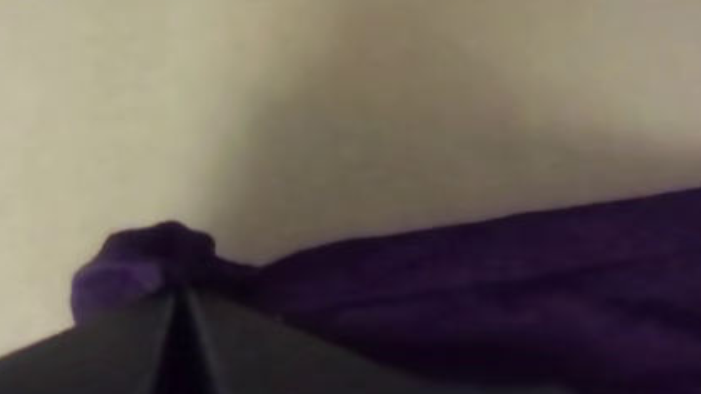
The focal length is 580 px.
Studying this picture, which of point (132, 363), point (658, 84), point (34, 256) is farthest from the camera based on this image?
point (658, 84)

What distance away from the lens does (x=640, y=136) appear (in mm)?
203

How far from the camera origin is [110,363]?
63 mm

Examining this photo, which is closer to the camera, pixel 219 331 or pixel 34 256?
pixel 219 331

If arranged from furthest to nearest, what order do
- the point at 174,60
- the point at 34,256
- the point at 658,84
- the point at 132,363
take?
1. the point at 658,84
2. the point at 174,60
3. the point at 34,256
4. the point at 132,363

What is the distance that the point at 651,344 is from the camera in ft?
0.57

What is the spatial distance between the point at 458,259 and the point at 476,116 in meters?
0.05

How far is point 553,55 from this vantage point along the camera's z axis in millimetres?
207

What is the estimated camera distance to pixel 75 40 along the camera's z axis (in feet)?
0.59

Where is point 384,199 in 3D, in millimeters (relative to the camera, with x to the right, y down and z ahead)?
(11, 1, 179)

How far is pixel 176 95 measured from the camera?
0.18 m

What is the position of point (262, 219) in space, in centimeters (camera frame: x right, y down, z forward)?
(-2.6, 0.7, 17.1)

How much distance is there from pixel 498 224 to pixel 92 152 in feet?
0.43

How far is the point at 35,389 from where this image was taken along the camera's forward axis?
49 millimetres

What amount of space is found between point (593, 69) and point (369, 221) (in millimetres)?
111

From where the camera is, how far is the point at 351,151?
182 mm

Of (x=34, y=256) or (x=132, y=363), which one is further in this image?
(x=34, y=256)

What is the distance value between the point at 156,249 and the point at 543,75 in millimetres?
152

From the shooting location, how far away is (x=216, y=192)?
17.1cm

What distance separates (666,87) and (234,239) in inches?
7.28

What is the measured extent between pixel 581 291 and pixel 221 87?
0.445ft

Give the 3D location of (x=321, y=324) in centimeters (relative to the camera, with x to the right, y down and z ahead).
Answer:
(-0.7, 3.5, 15.9)

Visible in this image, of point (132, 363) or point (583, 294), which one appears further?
point (583, 294)
